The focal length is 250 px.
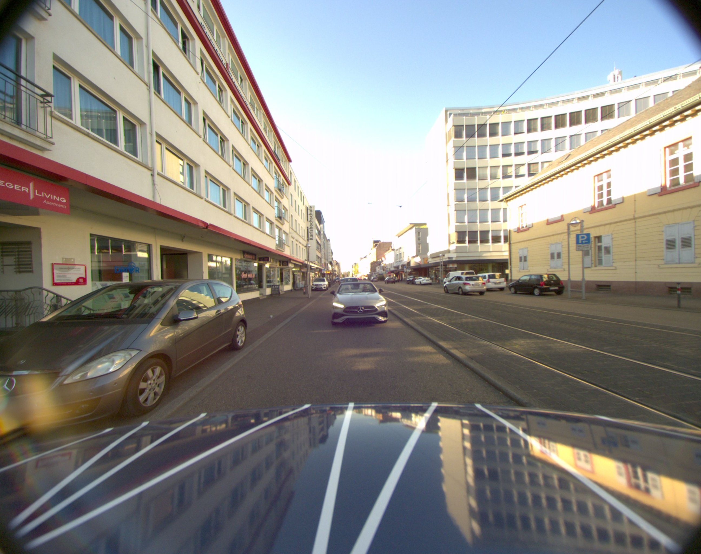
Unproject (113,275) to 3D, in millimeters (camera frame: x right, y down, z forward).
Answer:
(-6709, -123, 6923)

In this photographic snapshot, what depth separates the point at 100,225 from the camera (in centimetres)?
655

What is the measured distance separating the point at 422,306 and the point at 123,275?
11.7 m

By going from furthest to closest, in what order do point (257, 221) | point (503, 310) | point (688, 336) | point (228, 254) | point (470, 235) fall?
point (470, 235) → point (257, 221) → point (228, 254) → point (503, 310) → point (688, 336)

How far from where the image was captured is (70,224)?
19.1 ft

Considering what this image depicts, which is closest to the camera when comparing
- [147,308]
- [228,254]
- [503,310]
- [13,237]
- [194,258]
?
[147,308]

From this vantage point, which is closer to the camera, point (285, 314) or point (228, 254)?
point (285, 314)

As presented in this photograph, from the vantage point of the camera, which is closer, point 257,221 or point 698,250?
point 698,250

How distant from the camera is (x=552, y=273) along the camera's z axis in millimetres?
19739

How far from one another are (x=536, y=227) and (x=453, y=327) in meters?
19.7

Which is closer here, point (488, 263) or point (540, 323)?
point (540, 323)

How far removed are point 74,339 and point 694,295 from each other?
70.2 ft

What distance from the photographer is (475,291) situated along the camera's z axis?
55.9ft

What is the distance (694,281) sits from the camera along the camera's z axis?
11.7 m

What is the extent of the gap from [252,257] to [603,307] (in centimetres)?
1942

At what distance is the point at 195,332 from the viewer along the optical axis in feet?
12.5

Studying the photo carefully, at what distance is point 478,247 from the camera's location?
3723 cm

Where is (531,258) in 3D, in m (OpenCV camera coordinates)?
(15.97, -1.90, 21.88)

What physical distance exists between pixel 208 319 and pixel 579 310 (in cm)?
1381

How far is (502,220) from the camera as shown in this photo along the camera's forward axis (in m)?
36.9

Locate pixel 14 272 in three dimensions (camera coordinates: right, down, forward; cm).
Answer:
(-700, -15, 510)

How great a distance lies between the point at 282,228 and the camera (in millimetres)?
25850

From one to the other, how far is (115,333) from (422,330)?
6.40m
